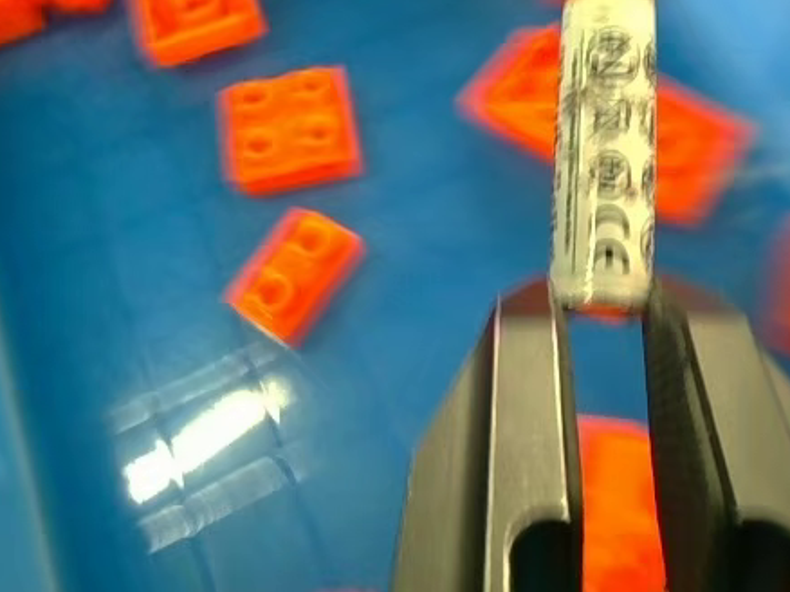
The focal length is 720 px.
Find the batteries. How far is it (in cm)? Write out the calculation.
Position in the image: (603, 139)
Opposite edges: (555, 142), (654, 146)
Apparent size = √((654 - 555)² + (146 - 142)²) = 99 px
True size ≈ 1.5 cm
Depth = focal length × true size / apparent size = 720 × 1.5 / 99 = 10.9 cm
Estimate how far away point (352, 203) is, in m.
0.190
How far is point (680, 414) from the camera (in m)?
0.071
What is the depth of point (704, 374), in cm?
7.0
